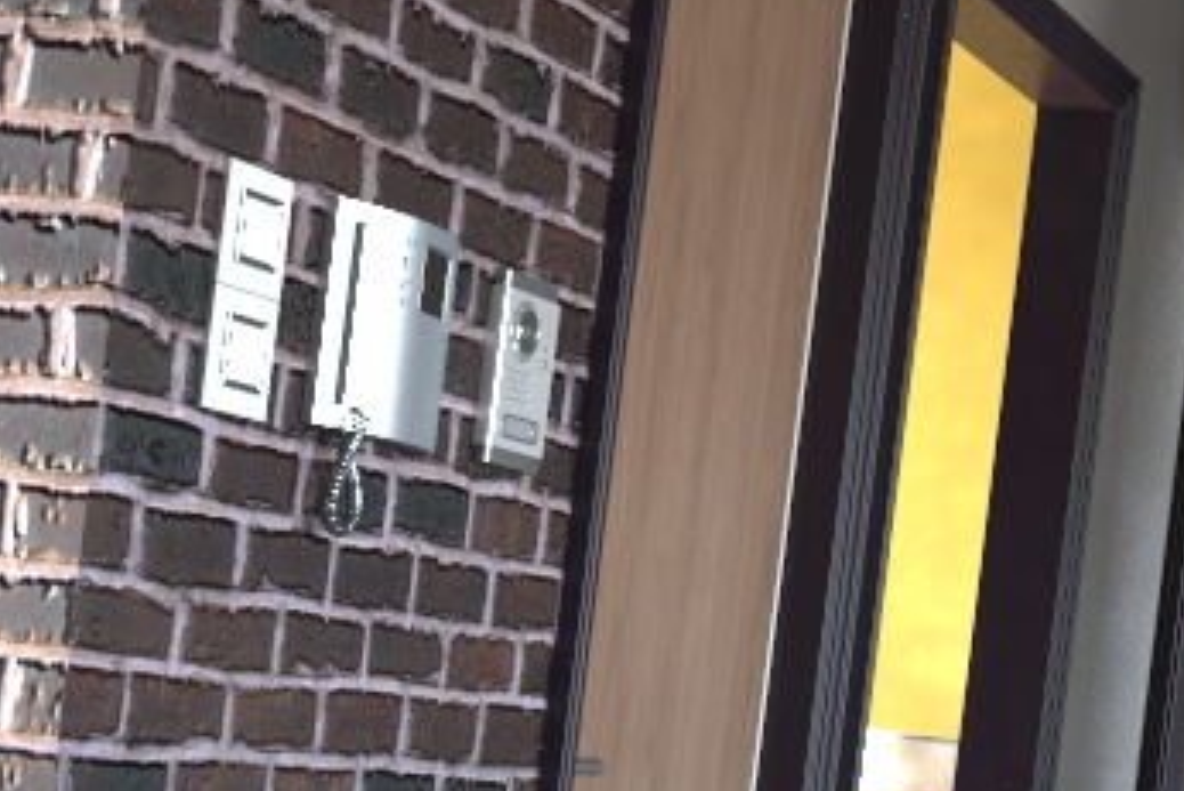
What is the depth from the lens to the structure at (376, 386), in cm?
345.1
